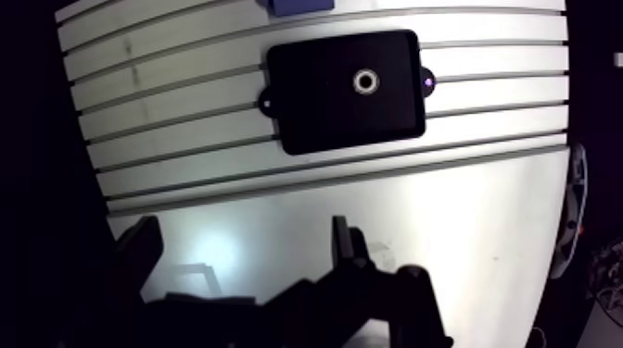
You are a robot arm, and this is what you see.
* **Distance (the spot at (211, 104), the spot at (122, 150)) (centimeters):** 16.5
* **the spot at (115, 180) depth (from camera) (centimeters):** 51.4
* **3D distance between the spot at (115, 180) and the spot at (534, 187) (centimeters):** 69.4
* **Distance (the spot at (294, 213), the spot at (278, 135)) (centimeters):** 11.8
* **range to the spot at (534, 187) (centimeters):** 51.3
* **range to the spot at (278, 135) (centimeters):** 49.7
